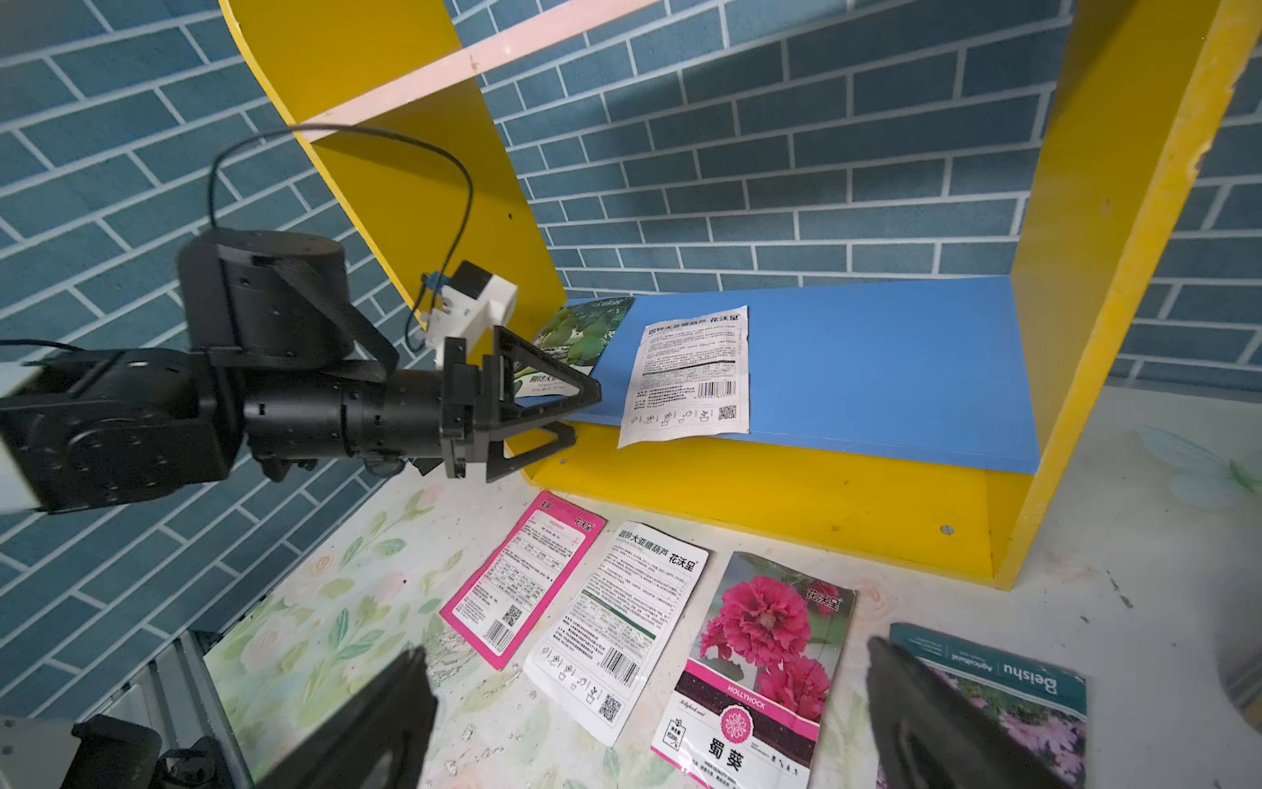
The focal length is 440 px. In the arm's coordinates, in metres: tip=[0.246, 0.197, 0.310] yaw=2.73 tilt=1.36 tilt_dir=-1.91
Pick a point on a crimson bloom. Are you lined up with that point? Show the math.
Crimson bloom: at (795, 686)
Where the gripper would land if it went straight down: below the image
Offset right in the image ≈ 0.038 m
Offset up in the image ≈ 0.103 m
Image right, in the arm's axes = (cos(yaw), sin(yaw)) = (cos(2.73), sin(2.73)) = (-0.916, 0.400)
Image up, in the arm's axes = (-sin(yaw), cos(yaw)) = (-0.400, -0.916)
Move = offset right × image right + offset up × image up = 0.038 × (-0.916, 0.400) + 0.103 × (-0.400, -0.916) = (-0.076, -0.079) m
New position = tip + move = (0.246, 0.197) + (-0.076, -0.079) = (0.170, 0.118) m
Length of the move = √((-0.076)² + (-0.079)²) = 0.110 m
Lined up (within 0.02 m)? 0.110 ≥ 0.02, so no
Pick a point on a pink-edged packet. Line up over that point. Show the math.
Pink-edged packet: at (497, 606)
Where the gripper would land if it went straight down: below the image
Offset right in the image ≈ -0.250 m
Offset up in the image ≈ 0.204 m
Image right, in the arm's axes = (cos(yaw), sin(yaw)) = (cos(2.73), sin(2.73)) = (-0.916, 0.400)
Image up, in the arm's axes = (-sin(yaw), cos(yaw)) = (-0.400, -0.916)
Move = offset right × image right + offset up × image up = -0.250 × (-0.916, 0.400) + 0.204 × (-0.400, -0.916) = (0.147, -0.287) m
New position = tip + move = (0.246, 0.197) + (0.147, -0.287) = (0.393, -0.090) m
Length of the move = √(0.147² + (-0.287)²) = 0.322 m
Lined up before moving (within 0.02 m)? 0.322 ≥ 0.02, so no
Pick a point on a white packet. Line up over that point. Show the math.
White packet: at (593, 659)
Where the gripper would land if it went straight down: below the image
Offset right in the image ≈ -0.133 m
Offset up in the image ≈ 0.139 m
Image right, in the arm's axes = (cos(yaw), sin(yaw)) = (cos(2.73), sin(2.73)) = (-0.916, 0.400)
Image up, in the arm's axes = (-sin(yaw), cos(yaw)) = (-0.400, -0.916)
Move = offset right × image right + offset up × image up = -0.133 × (-0.916, 0.400) + 0.139 × (-0.400, -0.916) = (0.066, -0.181) m
New position = tip + move = (0.246, 0.197) + (0.066, -0.181) = (0.312, 0.016) m
Length of the move = √(0.066² + (-0.181)²) = 0.193 m
Lined up before moving (within 0.02 m)? 0.193 ≥ 0.02, so no
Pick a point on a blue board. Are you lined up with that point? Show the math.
Blue board: at (887, 368)
Where the gripper would land if it went straight down: below the image
Offset right in the image ≈ 0.160 m
Offset up in the image ≈ 0.256 m
Image right, in the arm's axes = (cos(yaw), sin(yaw)) = (cos(2.73), sin(2.73)) = (-0.916, 0.400)
Image up, in the arm's axes = (-sin(yaw), cos(yaw)) = (-0.400, -0.916)
Move = offset right × image right + offset up × image up = 0.160 × (-0.916, 0.400) + 0.256 × (-0.400, -0.916) = (-0.249, -0.170) m
New position = tip + move = (0.246, 0.197) + (-0.249, -0.170) = (-0.003, 0.027) m
Length of the move = √((-0.249)² + (-0.170)²) = 0.301 m
Lined up (within 0.02 m)? 0.301 ≥ 0.02, so no
